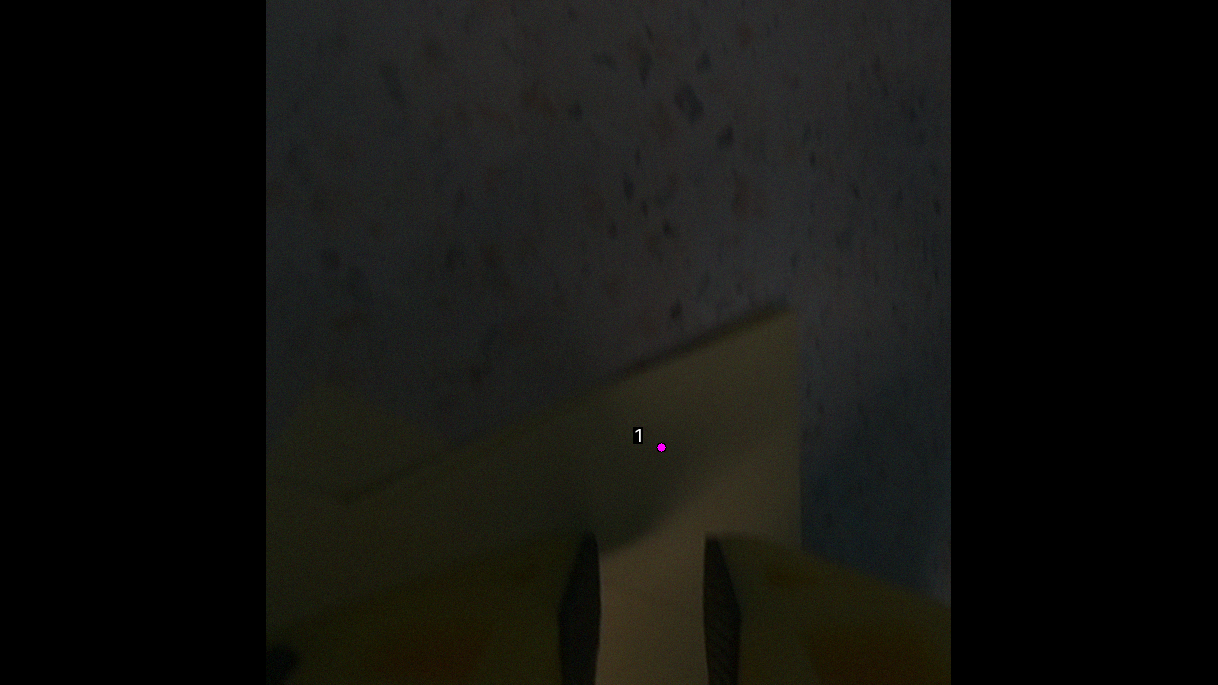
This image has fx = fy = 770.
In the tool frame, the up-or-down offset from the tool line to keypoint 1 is 1.0 cm up.
